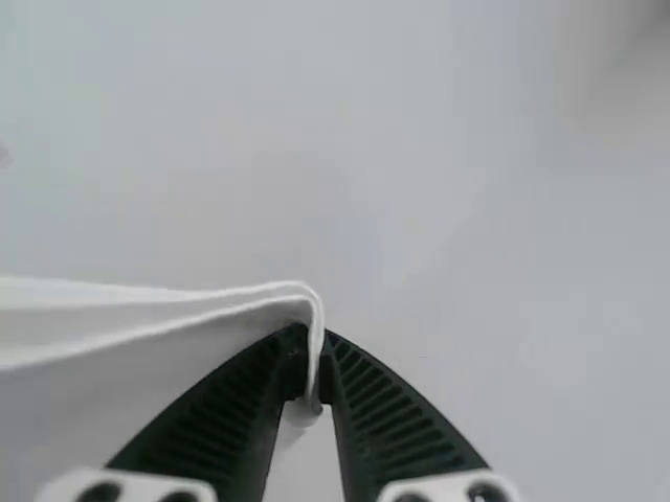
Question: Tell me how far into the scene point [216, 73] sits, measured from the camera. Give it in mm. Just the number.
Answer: 245

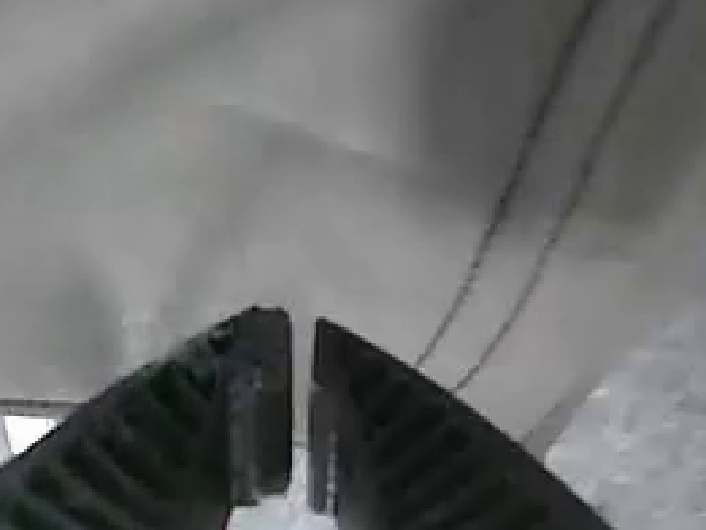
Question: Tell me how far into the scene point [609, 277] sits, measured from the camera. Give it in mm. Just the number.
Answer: 185

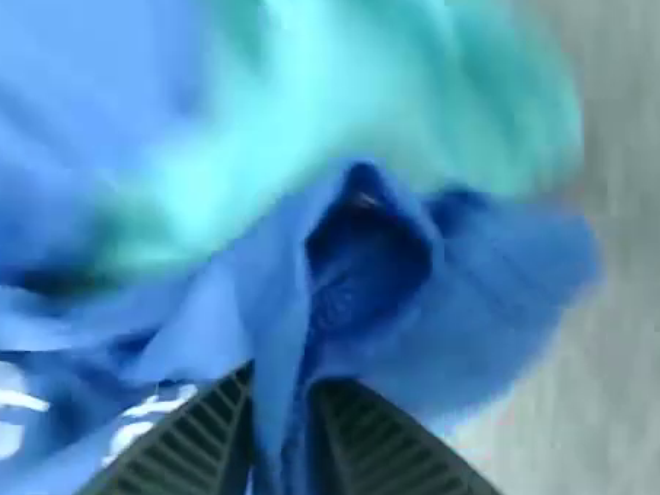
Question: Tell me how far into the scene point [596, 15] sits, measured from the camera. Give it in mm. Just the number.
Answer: 186

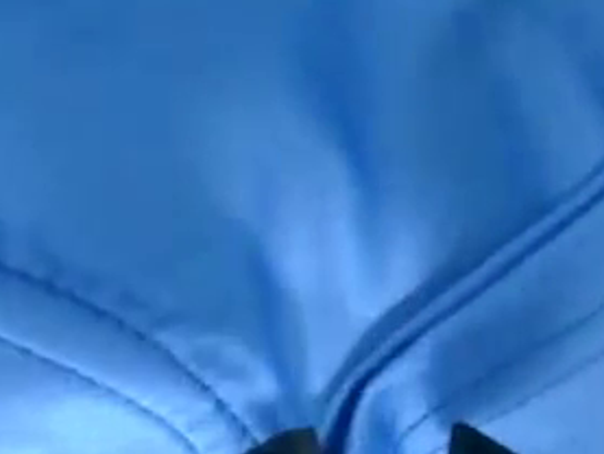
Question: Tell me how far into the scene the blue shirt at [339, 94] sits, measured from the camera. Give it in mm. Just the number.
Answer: 113

